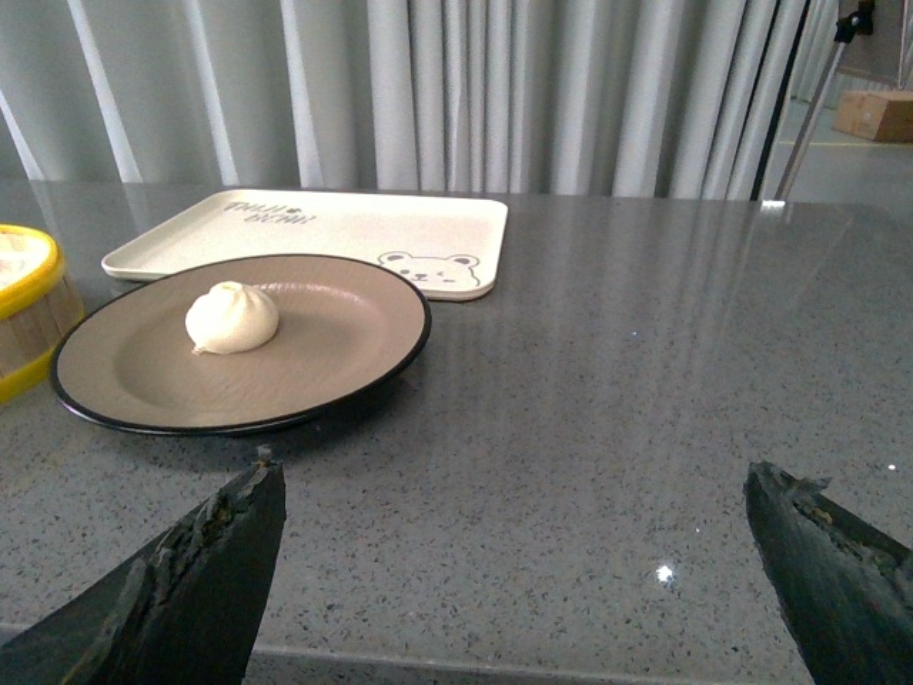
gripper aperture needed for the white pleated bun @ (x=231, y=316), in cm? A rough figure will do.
6 cm
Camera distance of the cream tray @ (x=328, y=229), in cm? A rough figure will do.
65 cm
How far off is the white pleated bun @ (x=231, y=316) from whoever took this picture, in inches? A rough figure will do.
14 in
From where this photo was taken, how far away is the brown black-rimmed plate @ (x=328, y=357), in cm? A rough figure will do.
37 cm
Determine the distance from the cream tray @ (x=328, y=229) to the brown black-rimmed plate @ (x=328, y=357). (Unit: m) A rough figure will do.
0.32 m
